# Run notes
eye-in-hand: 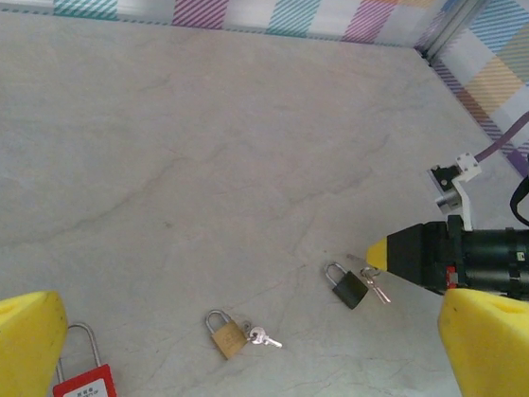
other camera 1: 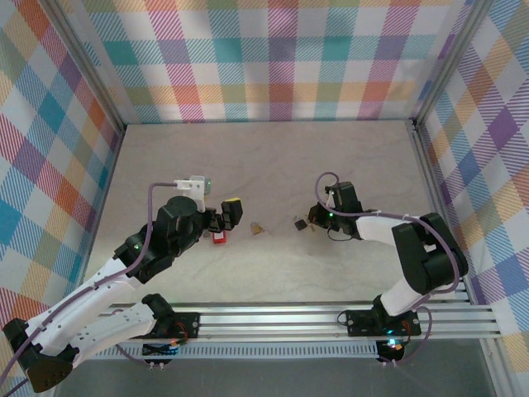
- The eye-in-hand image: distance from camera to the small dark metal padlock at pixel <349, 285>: 39.1 cm
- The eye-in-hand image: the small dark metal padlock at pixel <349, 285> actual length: 5.0 cm
